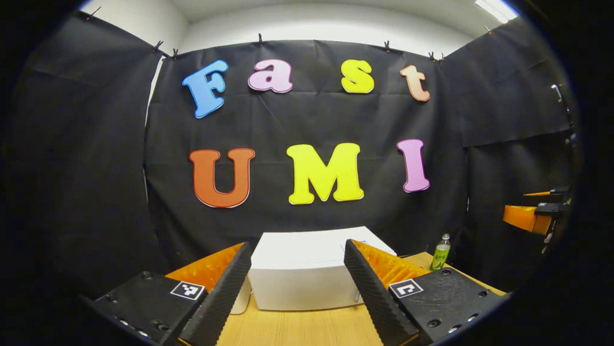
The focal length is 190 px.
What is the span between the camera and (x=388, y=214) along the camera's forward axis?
2.652ft

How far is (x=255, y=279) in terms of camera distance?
0.394 m

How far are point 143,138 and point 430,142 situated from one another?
1403 mm

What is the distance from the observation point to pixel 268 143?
2.581 ft

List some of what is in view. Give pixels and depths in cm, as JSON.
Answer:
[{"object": "green bottle", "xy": [440, 253], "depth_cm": 51.3}, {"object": "white microwave oven", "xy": [302, 272], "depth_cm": 40.1}]

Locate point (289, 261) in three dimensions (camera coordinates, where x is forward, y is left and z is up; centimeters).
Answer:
(44.2, 4.2, -25.9)

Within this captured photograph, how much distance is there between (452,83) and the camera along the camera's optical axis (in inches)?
30.26

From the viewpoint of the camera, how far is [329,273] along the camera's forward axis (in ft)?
1.330

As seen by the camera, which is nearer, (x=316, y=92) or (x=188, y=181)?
(x=188, y=181)

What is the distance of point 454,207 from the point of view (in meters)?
0.825

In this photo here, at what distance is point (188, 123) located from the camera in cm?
72.9

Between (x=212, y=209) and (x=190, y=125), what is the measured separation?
0.441m

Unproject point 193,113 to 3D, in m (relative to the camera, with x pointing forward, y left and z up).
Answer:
(0.735, 0.533, 0.310)

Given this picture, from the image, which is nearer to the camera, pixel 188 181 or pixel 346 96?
pixel 188 181

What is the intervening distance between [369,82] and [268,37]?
62.8 cm

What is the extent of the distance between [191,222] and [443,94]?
5.060ft

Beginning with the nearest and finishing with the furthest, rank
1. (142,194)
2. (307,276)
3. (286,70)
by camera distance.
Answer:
(307,276), (142,194), (286,70)

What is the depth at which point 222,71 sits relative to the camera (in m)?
0.746
